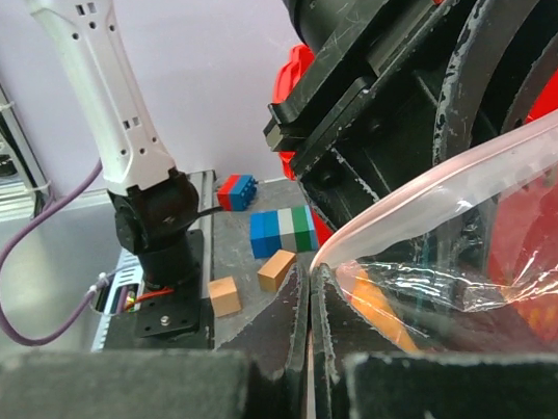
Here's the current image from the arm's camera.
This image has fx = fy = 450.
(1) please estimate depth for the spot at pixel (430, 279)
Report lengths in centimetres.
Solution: 14.0 cm.
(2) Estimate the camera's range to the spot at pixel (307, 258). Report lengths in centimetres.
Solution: I'd estimate 57.8 cm.
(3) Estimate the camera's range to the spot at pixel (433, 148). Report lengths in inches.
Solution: I'd say 5.4 in.
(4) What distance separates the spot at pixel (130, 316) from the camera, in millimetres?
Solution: 529 mm, roughly.
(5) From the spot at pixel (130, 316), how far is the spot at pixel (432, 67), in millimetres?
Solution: 479 mm
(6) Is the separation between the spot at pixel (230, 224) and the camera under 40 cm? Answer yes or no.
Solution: No.
